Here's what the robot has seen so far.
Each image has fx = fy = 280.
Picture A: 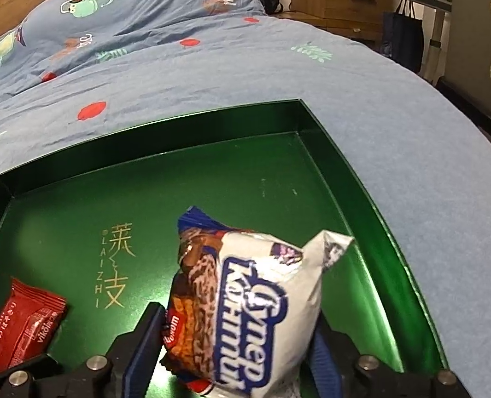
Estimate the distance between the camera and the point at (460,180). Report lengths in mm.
Maybe 195 millimeters.
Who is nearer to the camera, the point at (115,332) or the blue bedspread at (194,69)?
The nearer one is the point at (115,332).
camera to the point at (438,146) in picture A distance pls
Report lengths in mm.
About 228 millimeters from the camera.
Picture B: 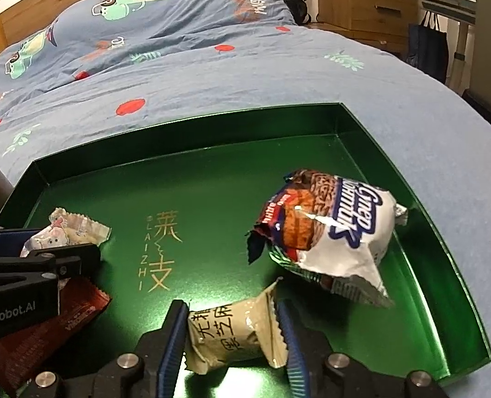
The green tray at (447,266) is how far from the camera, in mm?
Estimated at 110 millimeters.
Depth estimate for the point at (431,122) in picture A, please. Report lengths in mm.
260 millimeters from the camera.
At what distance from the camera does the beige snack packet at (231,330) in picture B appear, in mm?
Maybe 99 millimeters.
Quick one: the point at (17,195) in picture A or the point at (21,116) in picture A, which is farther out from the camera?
The point at (21,116) in picture A is deeper.
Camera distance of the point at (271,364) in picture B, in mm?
About 92 millimeters from the camera.
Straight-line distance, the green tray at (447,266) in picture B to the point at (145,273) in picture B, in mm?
It comes to 164 millimeters.
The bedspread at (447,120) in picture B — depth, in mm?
Around 266 millimeters.
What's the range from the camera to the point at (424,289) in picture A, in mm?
The point at (424,289) in picture A sits about 130 millimeters away.
